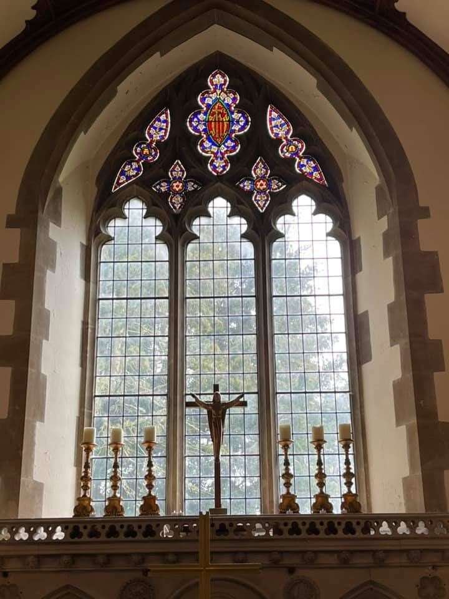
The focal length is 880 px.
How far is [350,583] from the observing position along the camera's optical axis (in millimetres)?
7672

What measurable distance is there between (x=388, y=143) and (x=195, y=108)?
2972 mm

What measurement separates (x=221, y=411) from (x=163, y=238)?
3.22 metres

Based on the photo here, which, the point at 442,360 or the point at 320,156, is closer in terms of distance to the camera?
the point at 442,360

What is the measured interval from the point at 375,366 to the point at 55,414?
3.70 metres

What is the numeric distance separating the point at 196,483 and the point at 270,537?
2.61 metres

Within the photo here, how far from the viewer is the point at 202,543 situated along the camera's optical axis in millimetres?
6793

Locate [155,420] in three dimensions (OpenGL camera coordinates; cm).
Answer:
(-83, -145, -1060)

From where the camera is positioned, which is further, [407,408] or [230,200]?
[230,200]

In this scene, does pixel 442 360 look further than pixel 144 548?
Yes

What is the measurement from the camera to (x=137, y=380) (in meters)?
10.8

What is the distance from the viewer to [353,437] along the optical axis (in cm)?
1041

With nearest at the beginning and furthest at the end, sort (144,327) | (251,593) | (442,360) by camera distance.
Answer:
(251,593) → (442,360) → (144,327)

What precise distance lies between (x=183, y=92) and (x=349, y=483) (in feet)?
19.9

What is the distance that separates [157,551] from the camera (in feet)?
25.5

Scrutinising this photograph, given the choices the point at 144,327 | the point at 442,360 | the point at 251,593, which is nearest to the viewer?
the point at 251,593

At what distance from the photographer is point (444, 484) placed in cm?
877

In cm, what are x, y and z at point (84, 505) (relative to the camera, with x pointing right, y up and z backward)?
(-135, -198, -848)

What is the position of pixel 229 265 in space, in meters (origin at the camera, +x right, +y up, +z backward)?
(0.06, 0.44, -11.32)

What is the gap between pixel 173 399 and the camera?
1061 cm

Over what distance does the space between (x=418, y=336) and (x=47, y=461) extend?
13.8ft

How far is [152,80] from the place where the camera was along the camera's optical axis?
38.0ft

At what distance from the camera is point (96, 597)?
7664 mm
